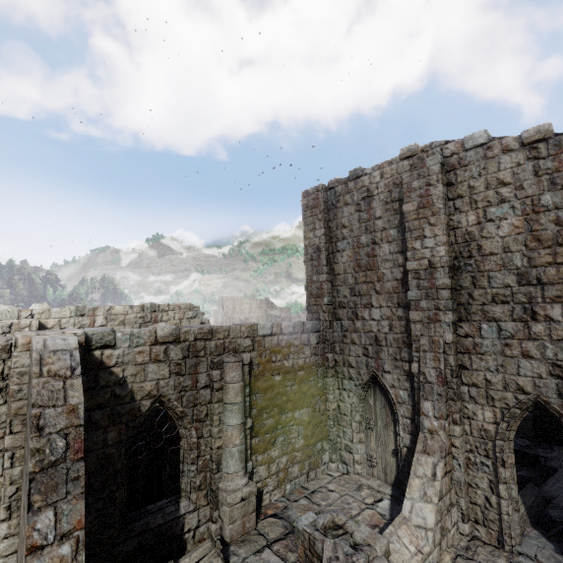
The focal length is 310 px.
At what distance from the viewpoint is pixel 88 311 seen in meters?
11.4

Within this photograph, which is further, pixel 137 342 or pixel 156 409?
pixel 156 409

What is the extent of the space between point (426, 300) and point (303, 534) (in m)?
7.05

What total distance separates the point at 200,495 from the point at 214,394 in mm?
2840

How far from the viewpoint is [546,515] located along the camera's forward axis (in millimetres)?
9554

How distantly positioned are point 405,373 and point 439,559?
480 centimetres

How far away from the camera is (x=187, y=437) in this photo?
370 inches

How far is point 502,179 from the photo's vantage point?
28.7 feet

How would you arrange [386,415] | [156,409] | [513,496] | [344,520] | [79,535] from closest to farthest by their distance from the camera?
1. [79,535]
2. [344,520]
3. [513,496]
4. [386,415]
5. [156,409]

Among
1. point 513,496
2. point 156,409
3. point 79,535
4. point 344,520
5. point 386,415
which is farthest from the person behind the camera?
point 156,409

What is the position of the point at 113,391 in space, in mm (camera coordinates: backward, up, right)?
(-8155, -2764, -4227)

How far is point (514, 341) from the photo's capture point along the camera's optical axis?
8.43m

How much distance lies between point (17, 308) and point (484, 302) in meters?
14.2

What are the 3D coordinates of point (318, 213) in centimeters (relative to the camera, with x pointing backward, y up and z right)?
(-1378, 303, 165)

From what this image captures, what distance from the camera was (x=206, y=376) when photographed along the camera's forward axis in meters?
9.77

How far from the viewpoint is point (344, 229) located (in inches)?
513

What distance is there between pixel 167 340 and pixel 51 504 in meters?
4.47

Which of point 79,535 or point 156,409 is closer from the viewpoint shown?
point 79,535

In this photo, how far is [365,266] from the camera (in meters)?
12.2

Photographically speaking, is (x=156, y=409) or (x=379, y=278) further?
(x=156, y=409)

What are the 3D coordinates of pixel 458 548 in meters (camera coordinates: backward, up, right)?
(-8.51, -7.19, 4.77)

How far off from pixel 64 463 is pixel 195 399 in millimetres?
4426

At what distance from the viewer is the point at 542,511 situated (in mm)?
9741
